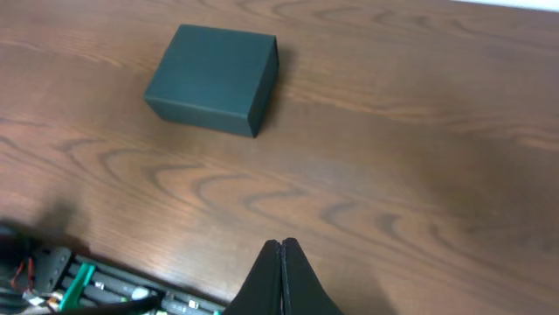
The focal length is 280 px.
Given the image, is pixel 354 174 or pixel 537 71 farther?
pixel 537 71

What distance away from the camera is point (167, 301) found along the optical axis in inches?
16.71

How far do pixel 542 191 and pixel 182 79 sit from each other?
640 millimetres

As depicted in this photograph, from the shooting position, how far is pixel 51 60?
0.677 meters

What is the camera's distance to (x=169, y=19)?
2.296 ft

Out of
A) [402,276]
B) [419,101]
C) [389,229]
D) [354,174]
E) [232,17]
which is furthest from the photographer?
[232,17]

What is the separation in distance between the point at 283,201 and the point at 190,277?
193mm

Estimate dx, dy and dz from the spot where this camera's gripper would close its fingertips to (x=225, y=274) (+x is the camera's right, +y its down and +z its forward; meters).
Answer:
(-0.081, 0.153, 0.356)

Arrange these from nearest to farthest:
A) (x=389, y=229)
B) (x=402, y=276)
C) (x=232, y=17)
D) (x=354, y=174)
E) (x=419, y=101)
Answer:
(x=402, y=276) → (x=389, y=229) → (x=354, y=174) → (x=419, y=101) → (x=232, y=17)

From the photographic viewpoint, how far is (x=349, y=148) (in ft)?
1.705

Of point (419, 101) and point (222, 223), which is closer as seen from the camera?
point (222, 223)

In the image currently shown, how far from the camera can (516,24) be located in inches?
23.79

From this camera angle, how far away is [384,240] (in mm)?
450

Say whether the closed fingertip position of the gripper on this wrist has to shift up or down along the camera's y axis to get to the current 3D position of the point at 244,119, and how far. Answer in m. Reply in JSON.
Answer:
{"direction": "up", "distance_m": 0.096}

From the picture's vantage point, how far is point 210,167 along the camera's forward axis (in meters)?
0.527

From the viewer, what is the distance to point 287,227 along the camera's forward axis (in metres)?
0.472

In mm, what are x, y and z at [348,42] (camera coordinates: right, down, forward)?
(157, -250, 623)

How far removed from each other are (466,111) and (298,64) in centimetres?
34.1

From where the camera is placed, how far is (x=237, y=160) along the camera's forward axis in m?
0.529

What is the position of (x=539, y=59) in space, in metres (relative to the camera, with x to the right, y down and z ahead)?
(0.526, -0.194, 0.564)

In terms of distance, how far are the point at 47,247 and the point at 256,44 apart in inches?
19.58

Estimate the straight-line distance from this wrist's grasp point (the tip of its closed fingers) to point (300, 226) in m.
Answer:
0.387

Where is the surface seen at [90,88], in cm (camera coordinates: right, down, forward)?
(-41.8, -15.1, 63.0)

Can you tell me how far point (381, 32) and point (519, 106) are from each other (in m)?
0.303

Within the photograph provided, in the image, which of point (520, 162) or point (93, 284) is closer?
point (93, 284)

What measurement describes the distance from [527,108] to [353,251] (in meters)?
0.426

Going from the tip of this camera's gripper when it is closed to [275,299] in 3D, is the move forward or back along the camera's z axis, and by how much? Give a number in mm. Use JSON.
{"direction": "back", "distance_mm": 31}
